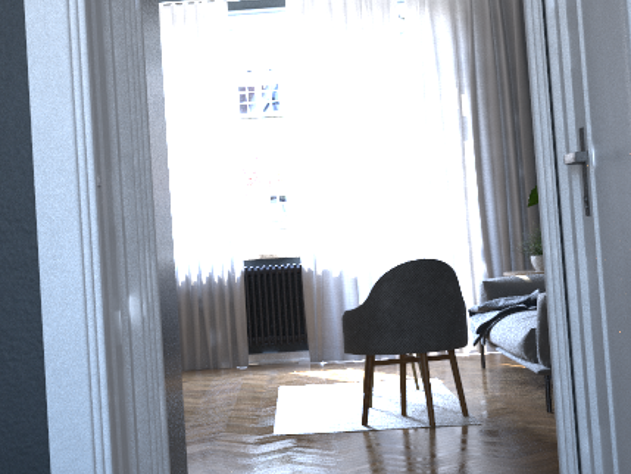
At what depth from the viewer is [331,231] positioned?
32.1 ft

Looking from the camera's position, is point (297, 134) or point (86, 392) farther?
point (297, 134)

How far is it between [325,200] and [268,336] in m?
1.10

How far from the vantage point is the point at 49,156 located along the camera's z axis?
230cm

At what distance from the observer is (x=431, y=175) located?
9.80 meters

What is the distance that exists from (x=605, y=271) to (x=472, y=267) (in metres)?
6.79

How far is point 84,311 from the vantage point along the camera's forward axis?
7.55 ft

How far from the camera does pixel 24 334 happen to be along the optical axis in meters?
2.33

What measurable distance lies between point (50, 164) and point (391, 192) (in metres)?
7.60

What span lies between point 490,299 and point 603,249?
5649 millimetres

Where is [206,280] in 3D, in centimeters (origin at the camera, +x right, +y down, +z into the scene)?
(-82, 33, 980)

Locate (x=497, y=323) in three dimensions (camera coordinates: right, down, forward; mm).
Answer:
(1087, 512, 7965)

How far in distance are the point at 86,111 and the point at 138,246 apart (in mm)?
954

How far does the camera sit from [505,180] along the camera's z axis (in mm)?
9797

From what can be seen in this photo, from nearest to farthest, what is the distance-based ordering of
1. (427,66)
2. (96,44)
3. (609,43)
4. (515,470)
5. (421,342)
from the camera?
(609,43) → (96,44) → (515,470) → (421,342) → (427,66)

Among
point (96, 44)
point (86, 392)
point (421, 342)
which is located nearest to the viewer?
point (86, 392)

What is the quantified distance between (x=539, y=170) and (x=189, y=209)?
6653 millimetres

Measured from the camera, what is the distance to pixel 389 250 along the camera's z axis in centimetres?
980

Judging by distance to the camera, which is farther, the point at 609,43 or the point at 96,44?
the point at 96,44

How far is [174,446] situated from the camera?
4.05 m

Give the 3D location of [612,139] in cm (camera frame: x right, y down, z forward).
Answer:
(64, -21, 288)

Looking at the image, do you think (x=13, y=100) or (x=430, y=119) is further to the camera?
(x=430, y=119)

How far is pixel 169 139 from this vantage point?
9.77m
